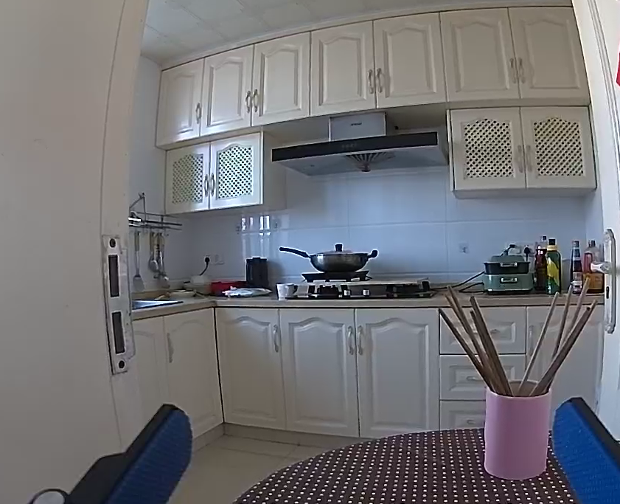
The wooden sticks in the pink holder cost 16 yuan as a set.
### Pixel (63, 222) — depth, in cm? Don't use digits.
Thirty-seven centimetres.

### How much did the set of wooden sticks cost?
16 yuan

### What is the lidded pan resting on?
The lidded pan is on the gas stove.

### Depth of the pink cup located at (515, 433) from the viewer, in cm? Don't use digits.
Forty-five centimetres.

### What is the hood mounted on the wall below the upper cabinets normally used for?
Drawing away cooking smoke and steam

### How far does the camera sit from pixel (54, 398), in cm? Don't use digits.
Thirty-four centimetres.

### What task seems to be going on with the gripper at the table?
The gripper seems to be approaching the sticks in the pink holder, perhaps to pick one up.

